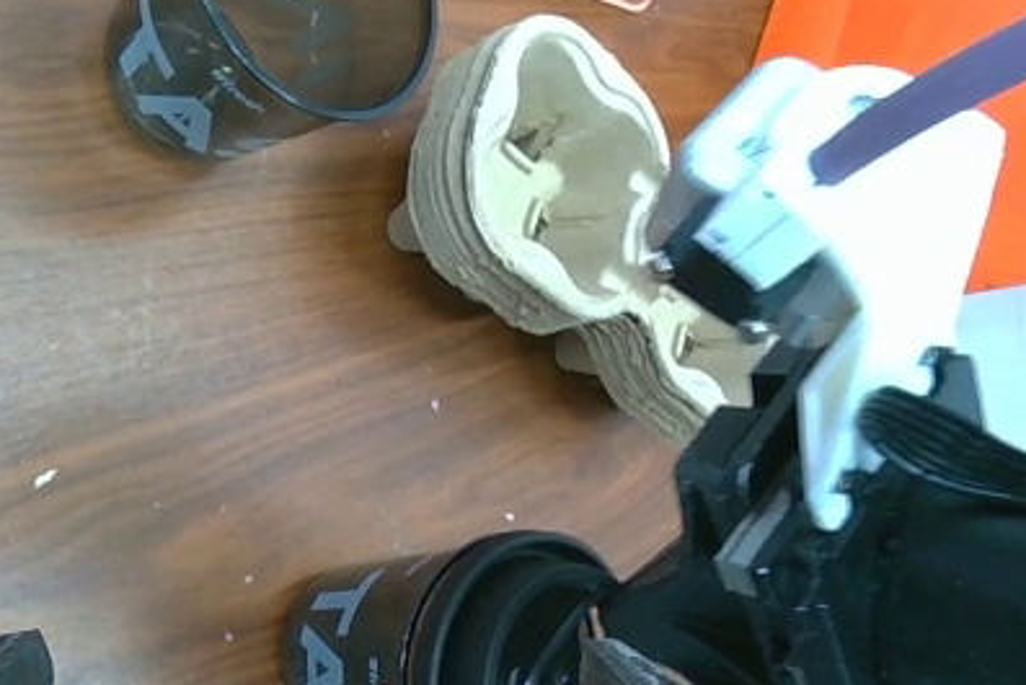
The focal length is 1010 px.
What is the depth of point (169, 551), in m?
0.36
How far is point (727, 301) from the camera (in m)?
0.18
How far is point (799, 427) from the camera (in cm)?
19.9
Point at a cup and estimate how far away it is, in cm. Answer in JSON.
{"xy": [277, 16], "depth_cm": 35.9}
